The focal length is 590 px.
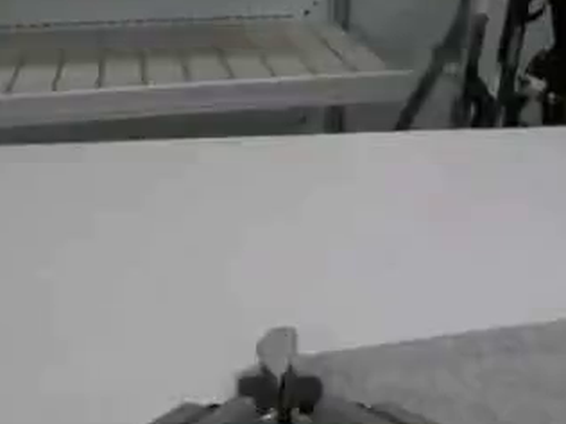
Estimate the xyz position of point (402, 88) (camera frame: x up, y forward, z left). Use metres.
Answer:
(0.167, 0.828, -0.160)

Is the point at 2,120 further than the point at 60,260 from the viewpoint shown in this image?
Yes

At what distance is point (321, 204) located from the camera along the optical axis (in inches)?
14.69

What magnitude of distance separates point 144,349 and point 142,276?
56 mm

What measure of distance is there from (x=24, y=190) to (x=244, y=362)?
0.710 ft

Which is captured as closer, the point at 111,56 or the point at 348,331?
the point at 348,331

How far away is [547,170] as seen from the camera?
42.8 cm

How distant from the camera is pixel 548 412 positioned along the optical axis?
0.762 ft

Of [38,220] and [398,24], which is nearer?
[38,220]

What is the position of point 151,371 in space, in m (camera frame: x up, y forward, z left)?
(-0.067, 0.243, 0.056)

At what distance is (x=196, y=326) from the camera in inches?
10.59

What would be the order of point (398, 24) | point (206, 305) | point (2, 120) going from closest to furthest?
point (206, 305) < point (2, 120) < point (398, 24)

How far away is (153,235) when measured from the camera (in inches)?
13.25

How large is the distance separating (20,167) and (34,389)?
0.731 ft

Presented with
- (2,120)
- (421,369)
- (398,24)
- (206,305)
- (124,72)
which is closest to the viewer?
(421,369)

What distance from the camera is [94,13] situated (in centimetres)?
104.1

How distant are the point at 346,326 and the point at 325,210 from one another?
11.0 cm

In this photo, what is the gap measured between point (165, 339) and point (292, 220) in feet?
0.406

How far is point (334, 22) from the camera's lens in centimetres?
109.2

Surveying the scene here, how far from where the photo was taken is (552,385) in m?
0.245

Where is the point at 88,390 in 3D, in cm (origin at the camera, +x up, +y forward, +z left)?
(-7.3, 23.1, 7.9)

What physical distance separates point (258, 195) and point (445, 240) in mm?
118

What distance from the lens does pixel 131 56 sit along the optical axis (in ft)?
2.944
